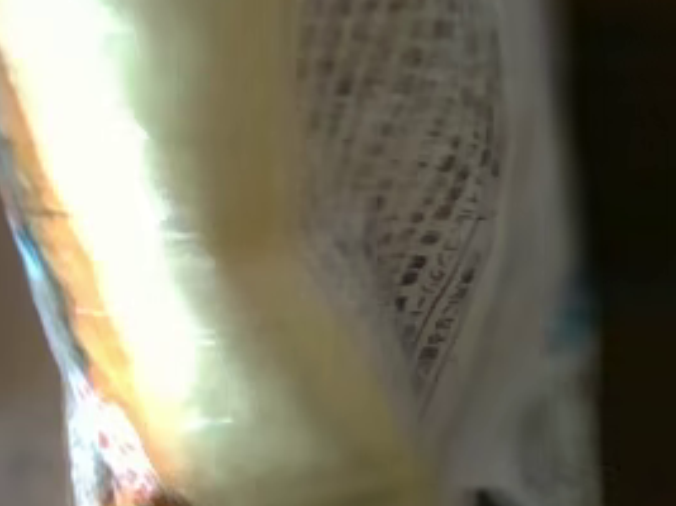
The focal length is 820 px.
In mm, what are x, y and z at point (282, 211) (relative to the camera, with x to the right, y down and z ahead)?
(-6, -5, 93)

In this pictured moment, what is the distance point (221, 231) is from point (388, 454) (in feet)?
0.096

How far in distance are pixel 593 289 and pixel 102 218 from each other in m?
0.088

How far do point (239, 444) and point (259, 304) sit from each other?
15mm

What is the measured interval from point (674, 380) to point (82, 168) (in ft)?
0.319

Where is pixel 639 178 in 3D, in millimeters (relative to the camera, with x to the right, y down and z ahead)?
(47, -12, 131)

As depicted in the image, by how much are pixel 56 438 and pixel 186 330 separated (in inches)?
11.03

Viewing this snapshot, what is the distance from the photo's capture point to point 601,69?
0.132 meters

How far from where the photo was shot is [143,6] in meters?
0.087

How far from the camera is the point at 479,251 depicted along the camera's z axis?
12.4 centimetres

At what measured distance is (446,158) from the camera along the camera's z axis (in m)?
0.120

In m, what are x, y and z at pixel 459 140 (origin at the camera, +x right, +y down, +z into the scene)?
(0.018, -0.016, 0.122)

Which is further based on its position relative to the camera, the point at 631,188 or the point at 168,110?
the point at 631,188

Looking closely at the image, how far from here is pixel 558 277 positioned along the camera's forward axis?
5.44 inches

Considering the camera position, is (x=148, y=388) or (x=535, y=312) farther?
(x=535, y=312)

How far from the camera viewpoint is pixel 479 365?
12.2cm

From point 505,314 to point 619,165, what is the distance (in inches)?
1.20

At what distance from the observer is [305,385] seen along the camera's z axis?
0.086 meters

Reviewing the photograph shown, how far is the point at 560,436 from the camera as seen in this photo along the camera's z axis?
0.139 meters

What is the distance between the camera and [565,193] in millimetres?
140

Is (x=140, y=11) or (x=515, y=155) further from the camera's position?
(x=515, y=155)
